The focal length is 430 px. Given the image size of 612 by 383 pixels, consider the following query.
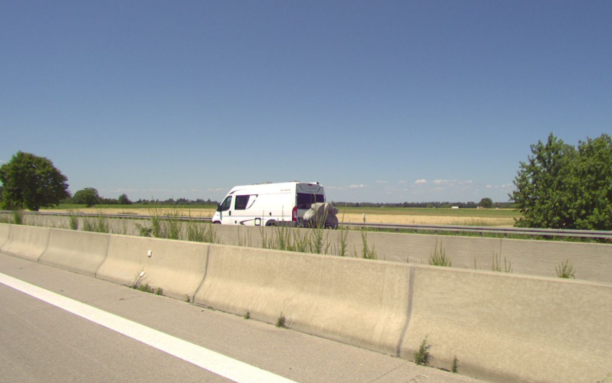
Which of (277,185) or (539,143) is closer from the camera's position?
(277,185)

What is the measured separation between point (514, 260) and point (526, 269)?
194mm

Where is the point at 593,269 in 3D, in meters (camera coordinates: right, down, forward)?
(3.42, 0.90, 4.86)

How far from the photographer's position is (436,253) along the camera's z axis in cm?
590

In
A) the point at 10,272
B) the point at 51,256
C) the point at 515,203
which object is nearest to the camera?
the point at 10,272

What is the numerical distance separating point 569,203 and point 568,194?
491mm

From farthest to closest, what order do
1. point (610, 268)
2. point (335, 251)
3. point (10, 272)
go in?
point (10, 272)
point (335, 251)
point (610, 268)

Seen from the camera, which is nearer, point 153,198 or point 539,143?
point 153,198

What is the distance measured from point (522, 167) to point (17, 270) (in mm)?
24619

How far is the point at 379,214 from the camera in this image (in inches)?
649

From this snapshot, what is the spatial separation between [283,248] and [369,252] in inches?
88.1

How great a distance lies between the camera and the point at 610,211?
2138cm

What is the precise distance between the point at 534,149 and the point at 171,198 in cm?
2198

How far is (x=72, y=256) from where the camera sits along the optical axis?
10.1 m

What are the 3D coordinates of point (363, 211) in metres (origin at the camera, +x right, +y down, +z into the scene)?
(2.16, 0.72, 16.00)

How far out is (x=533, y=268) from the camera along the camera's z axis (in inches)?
200

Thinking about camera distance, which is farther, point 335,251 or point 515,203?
point 515,203

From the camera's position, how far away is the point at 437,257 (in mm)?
5983

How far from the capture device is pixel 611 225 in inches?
850

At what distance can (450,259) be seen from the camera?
18.8ft

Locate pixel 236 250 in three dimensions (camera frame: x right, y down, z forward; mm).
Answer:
(-1496, 1266, 9675)

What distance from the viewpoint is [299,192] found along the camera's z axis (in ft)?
58.2

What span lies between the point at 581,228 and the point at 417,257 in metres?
20.2
